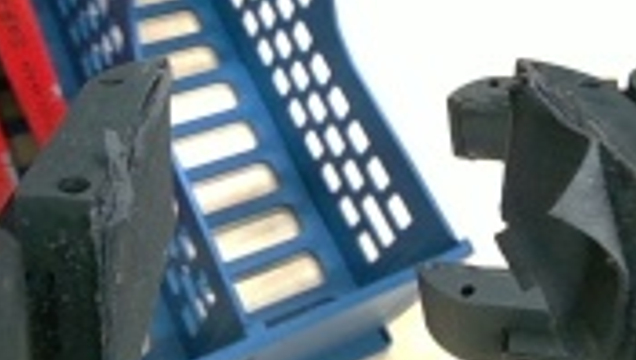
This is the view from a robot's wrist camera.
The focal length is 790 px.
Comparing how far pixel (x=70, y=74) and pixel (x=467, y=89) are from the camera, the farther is pixel (x=70, y=74).
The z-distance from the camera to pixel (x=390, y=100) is 41.9 centimeters.
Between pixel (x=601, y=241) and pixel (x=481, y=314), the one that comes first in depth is pixel (x=601, y=241).
